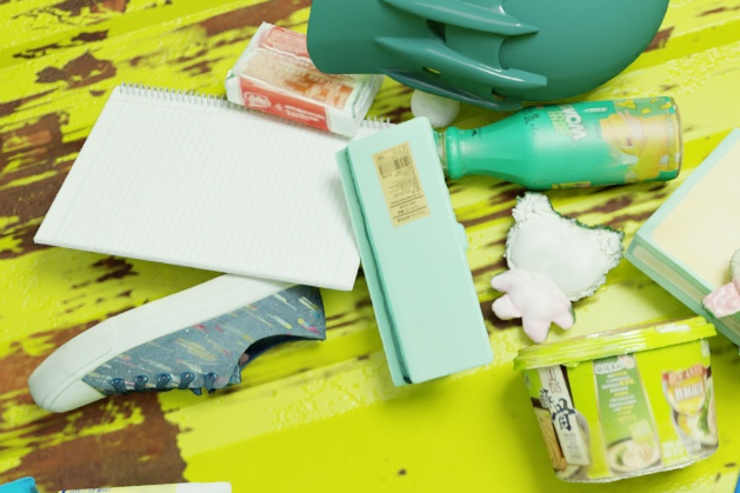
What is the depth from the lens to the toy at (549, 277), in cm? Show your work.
Opposite edges: (596, 227), (536, 343)
Physical size across the line of sight ≈ 10.2 cm
Apparent size = √((596 - 536)² + (343 - 227)²) = 131 px
Focal length ≈ 1080 px
Distance = focal length · physical size / apparent size = 1080 · 10.2 / 131 = 84.1 cm
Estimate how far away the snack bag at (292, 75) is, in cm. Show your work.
Opposite edges: (238, 58), (369, 108)
Physical size across the line of sight ≈ 11.6 cm
Apparent size = √((369 - 238)² + (108 - 58)²) = 140 px
Distance = focal length · physical size / apparent size = 1080 · 11.6 / 140 = 89.5 cm
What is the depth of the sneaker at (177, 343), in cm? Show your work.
Opposite edges: (34, 401), (321, 296)
Physical size across the line of sight ≈ 23.4 cm
Apparent size = √((321 - 34)² + (401 - 296)²) = 306 px
Distance = focal length · physical size / apparent size = 1080 · 23.4 / 306 = 82.6 cm
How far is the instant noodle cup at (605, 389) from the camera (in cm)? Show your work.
Opposite edges: (516, 366), (716, 332)
Physical size across the line of sight ≈ 14.4 cm
Apparent size = √((716 - 516)² + (366 - 332)²) = 203 px
Distance = focal length · physical size / apparent size = 1080 · 14.4 / 203 = 76.6 cm
